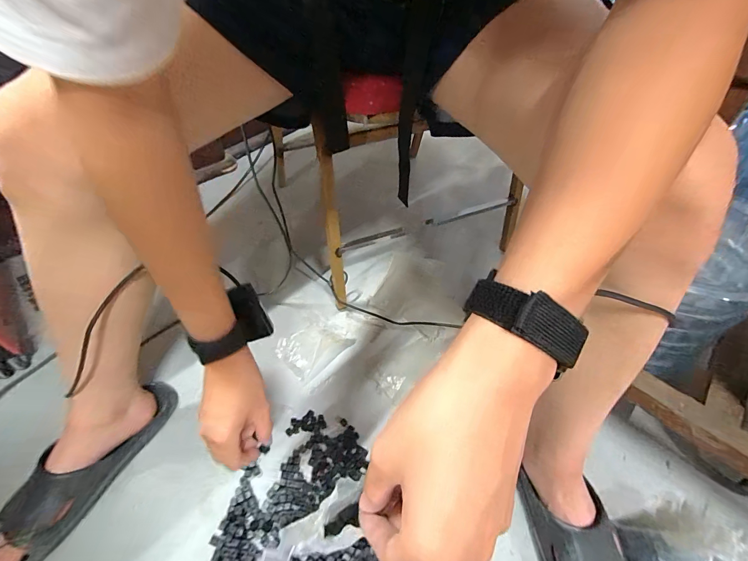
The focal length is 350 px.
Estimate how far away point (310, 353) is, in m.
0.636
